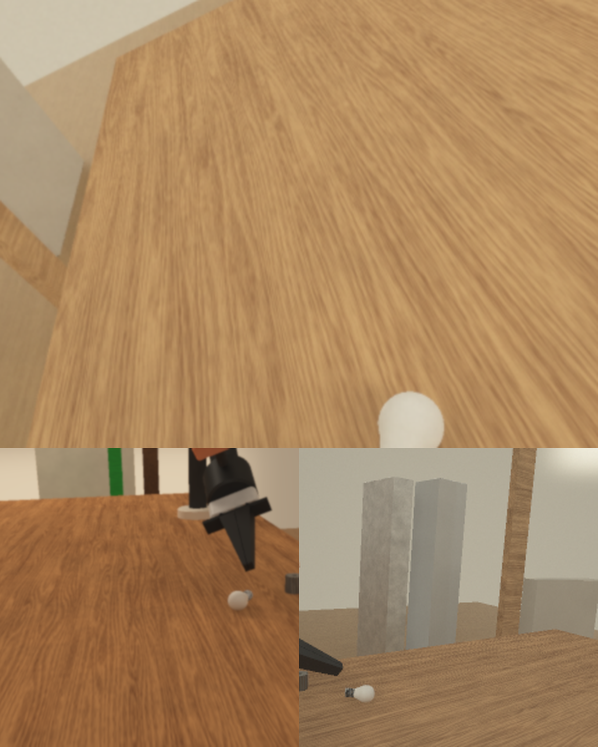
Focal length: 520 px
more distant: the bulb near 407,437 or pixel 420,150	pixel 420,150
more distant: pixel 139,78 or pixel 160,106	pixel 139,78
more distant: pixel 551,303 or pixel 64,323	pixel 64,323
more distant: pixel 417,45 or pixel 487,278	pixel 417,45
line length pixel 420,150 to pixel 160,106 (cm)	30.7
real distance the bulb near 407,437 to pixel 64,323 (cm)	23.2
distance between pixel 487,278 and pixel 417,45 (cm)	24.6
